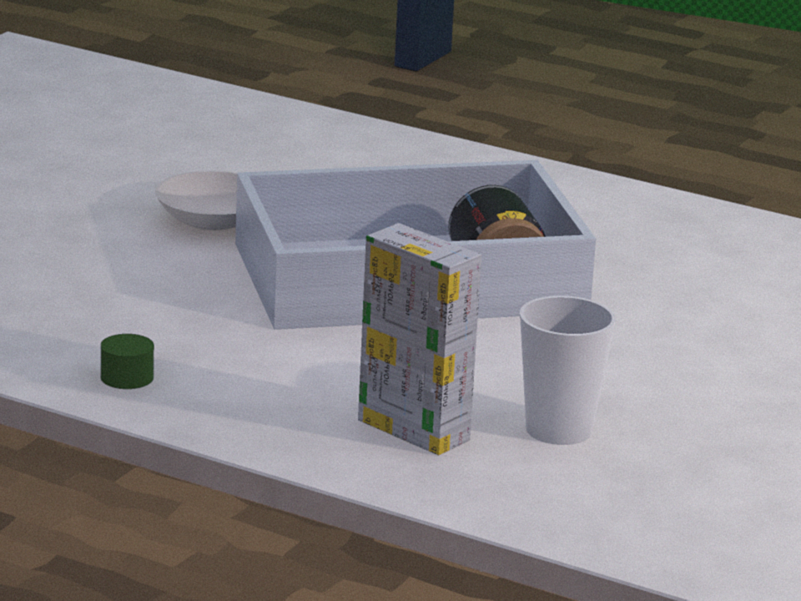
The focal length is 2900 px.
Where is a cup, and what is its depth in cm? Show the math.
Location: (563, 366)
Edge pixels: (567, 296), (567, 444)
Apparent size = 444 − 296 = 148 px
True size ≈ 12.6 cm
Depth = focal length × true size ÷ apparent size = 2900 × 12.6 ÷ 148 = 246.9 cm
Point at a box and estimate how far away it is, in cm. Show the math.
Location: (419, 337)
Edge pixels: (411, 443), (424, 233)
Apparent size = √((424 − 411)² + (443 − 233)²) = 210 px
True size ≈ 17.9 cm
Depth = focal length × true size ÷ apparent size = 2900 × 17.9 ÷ 210 = 247.2 cm
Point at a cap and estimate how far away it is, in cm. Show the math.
Location: (127, 361)
Edge pixels: (100, 361), (153, 361)
Apparent size = 153 − 100 = 53 px
True size ≈ 4.6 cm
Depth = focal length × true size ÷ apparent size = 2900 × 4.6 ÷ 53 = 251.7 cm
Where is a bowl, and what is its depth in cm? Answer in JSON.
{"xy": [201, 199], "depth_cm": 289.3}
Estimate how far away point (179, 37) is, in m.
5.482
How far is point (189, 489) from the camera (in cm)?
381.8
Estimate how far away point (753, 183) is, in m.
4.925
